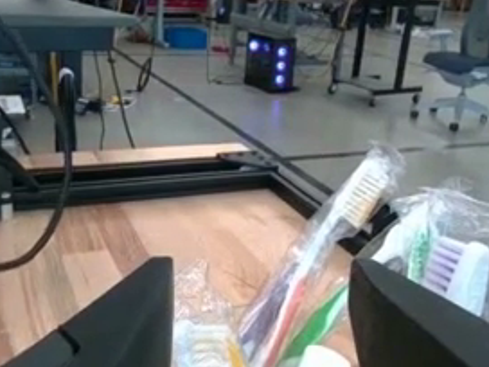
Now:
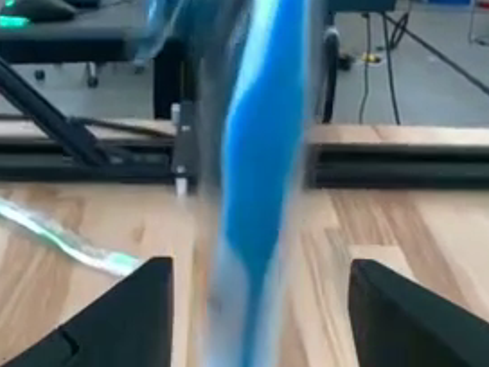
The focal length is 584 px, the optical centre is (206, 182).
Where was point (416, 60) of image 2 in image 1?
[164, 100]
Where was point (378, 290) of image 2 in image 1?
on the gripper
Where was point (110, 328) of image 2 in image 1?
on the gripper
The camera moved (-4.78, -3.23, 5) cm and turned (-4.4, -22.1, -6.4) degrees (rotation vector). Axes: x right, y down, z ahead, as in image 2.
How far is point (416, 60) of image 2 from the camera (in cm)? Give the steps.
In image 1: (164, 100)
Lens distortion: small
Without the rotation = (164, 100) rotated by (4.4, 22.1, 6.4) degrees = (409, 56)
Shift in x = 409 - 416 = -7 px, too small to triangulate
Estimated depth ≈ 428.5 cm
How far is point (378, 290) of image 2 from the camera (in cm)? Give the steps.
In image 1: it moves with the camera, so can't triangulate
Estimated depth ≈ 9.0 cm
